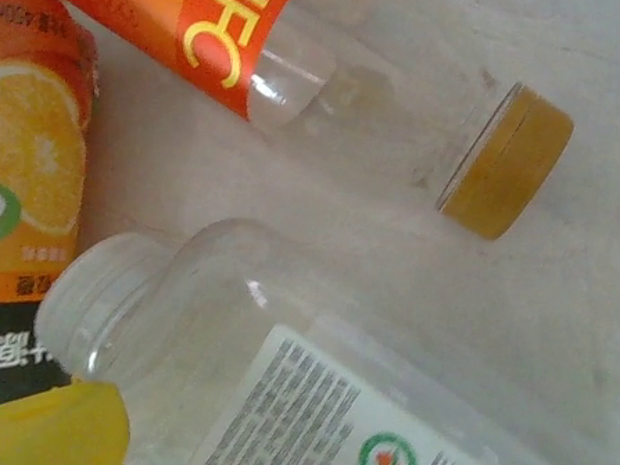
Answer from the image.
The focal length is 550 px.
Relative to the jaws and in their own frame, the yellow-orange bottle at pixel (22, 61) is 10.0 centimetres left, 4.3 centimetres up and 7.8 centimetres forward.
